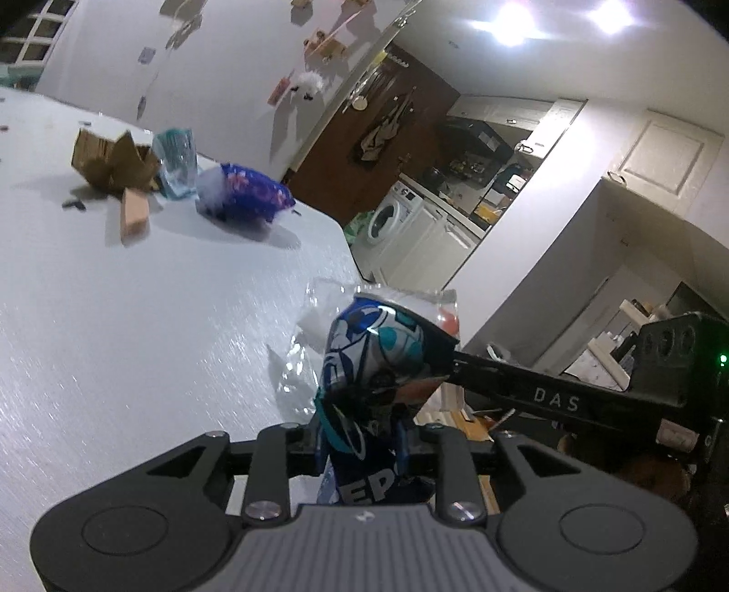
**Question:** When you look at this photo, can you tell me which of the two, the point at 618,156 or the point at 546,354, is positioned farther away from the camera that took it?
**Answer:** The point at 546,354.

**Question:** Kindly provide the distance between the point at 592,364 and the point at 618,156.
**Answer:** 0.9 meters.

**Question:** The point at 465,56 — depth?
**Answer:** 1.8 meters.

